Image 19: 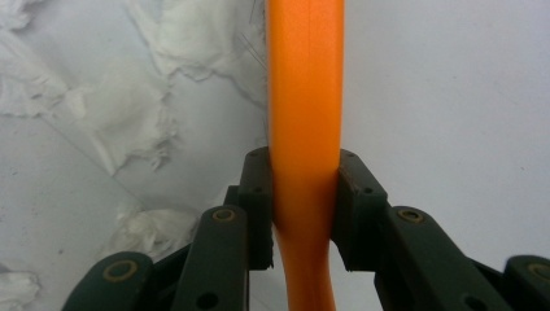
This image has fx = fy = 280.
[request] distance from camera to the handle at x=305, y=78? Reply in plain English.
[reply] 82 millimetres from the camera.
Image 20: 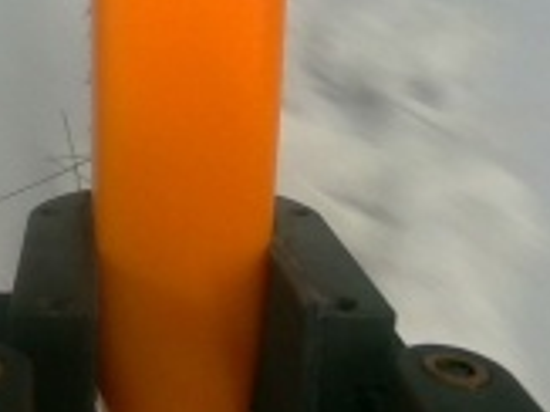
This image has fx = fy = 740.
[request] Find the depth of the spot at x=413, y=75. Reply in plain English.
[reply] About 231 millimetres.
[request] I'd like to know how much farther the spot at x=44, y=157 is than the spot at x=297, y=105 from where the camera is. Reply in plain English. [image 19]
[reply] Around 64 millimetres deeper.
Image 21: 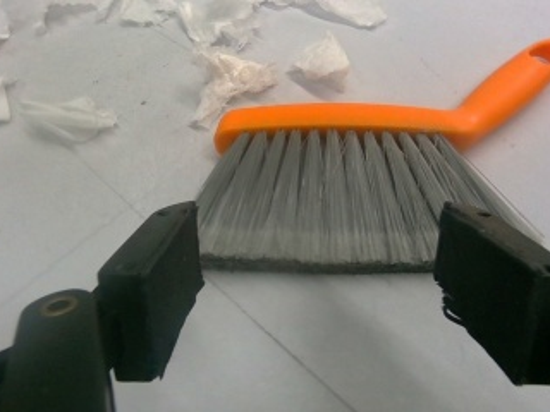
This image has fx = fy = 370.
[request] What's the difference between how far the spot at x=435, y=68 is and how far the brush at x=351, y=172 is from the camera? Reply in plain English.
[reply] It's 60 millimetres deeper.
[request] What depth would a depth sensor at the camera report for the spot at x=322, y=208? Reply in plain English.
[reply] About 147 millimetres from the camera.
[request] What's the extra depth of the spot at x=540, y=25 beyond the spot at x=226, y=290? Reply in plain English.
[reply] By about 95 millimetres.
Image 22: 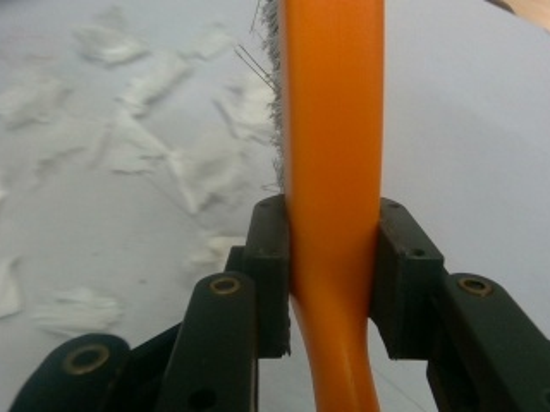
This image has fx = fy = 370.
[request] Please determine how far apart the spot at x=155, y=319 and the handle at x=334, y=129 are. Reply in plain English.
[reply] Looks like 171 millimetres.
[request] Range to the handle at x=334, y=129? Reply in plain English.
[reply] Maybe 82 millimetres.
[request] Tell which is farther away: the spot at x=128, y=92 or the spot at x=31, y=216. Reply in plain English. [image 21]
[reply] The more distant is the spot at x=128, y=92.
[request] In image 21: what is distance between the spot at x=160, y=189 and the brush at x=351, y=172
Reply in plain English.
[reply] The distance is about 85 millimetres.
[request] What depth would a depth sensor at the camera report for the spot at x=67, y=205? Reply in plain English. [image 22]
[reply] Approximately 243 millimetres.
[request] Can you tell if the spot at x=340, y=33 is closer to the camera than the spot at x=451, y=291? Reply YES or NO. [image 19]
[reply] NO
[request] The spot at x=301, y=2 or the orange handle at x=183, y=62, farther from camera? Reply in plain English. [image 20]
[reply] The spot at x=301, y=2 is deeper.
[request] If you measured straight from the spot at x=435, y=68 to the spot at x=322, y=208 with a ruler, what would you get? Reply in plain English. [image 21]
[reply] Best guess: 130 millimetres.
